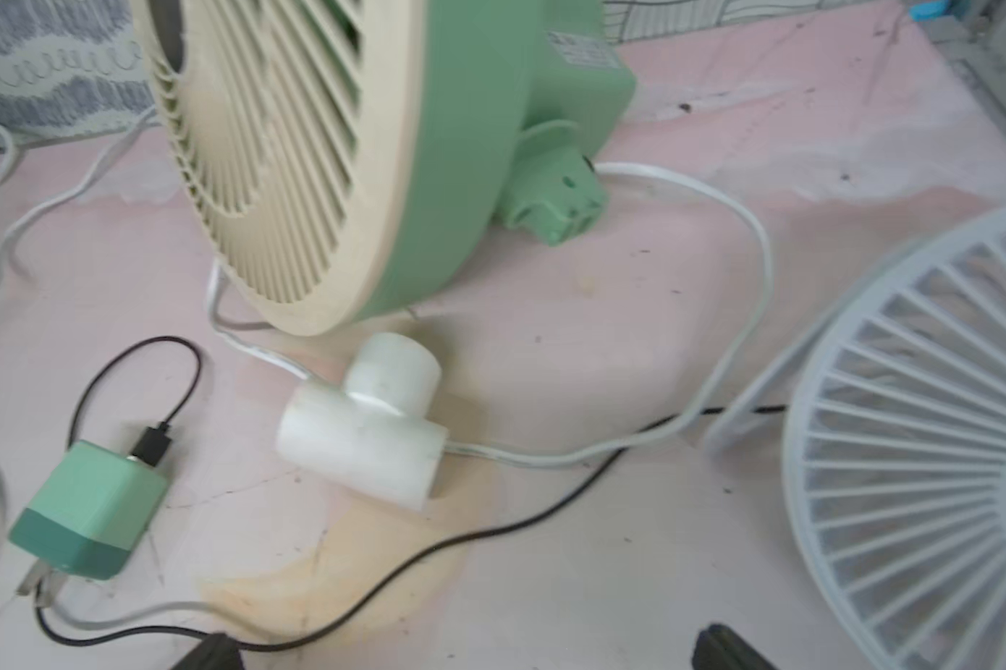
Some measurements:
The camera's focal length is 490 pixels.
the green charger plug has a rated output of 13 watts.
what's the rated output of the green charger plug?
13 watts
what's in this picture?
a green and cream fan, part of a white fan, a white pipe tee with a cable through it and a green plug adapter with a black cord, all on a stained pinkish surface.
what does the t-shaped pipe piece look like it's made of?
it looks like it's made of plastic.
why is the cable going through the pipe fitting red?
it isn't red, the cable going through the fitting is white.
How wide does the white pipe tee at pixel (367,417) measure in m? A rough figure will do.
0.06 m wide.
